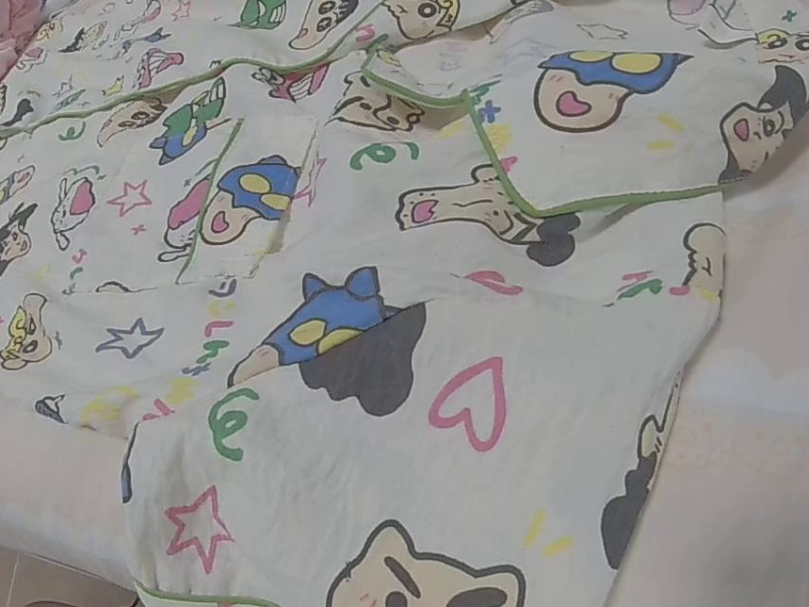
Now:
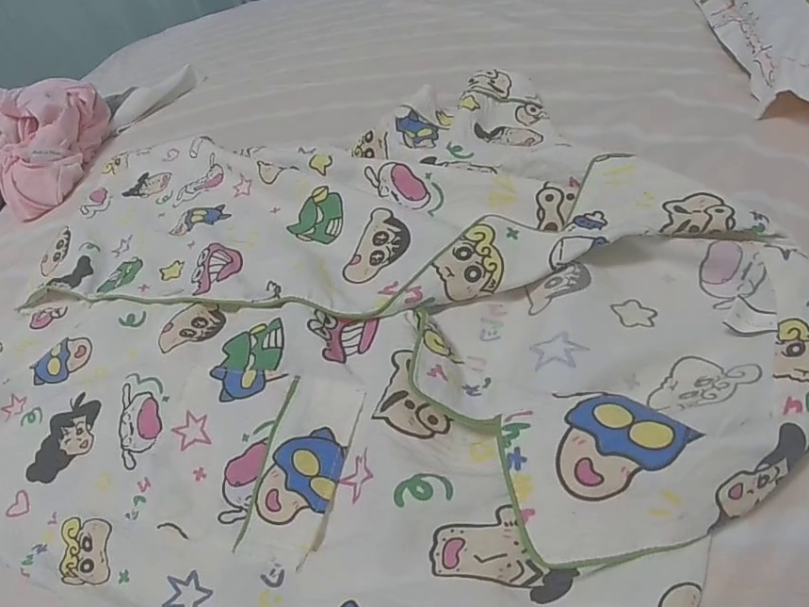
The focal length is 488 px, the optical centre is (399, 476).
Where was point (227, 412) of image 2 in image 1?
[167, 170]
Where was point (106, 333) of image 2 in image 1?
[47, 152]
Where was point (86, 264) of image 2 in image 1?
[25, 105]
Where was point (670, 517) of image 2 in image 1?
[673, 152]
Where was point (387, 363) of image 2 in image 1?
[340, 87]
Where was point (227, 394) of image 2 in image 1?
[167, 156]
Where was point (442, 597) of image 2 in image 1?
[422, 250]
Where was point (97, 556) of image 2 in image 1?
[40, 334]
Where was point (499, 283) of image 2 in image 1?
[456, 19]
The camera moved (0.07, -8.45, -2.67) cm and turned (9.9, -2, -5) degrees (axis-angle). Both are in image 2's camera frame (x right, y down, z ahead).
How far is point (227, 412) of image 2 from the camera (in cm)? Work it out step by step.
Match in image 1: (167, 170)
Lens distortion: too large to triangulate
Depth by eye ≈ 25.0 cm
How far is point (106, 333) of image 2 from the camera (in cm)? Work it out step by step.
Match in image 1: (47, 152)
Lens distortion: too large to triangulate
Depth by eye ≈ 31.0 cm
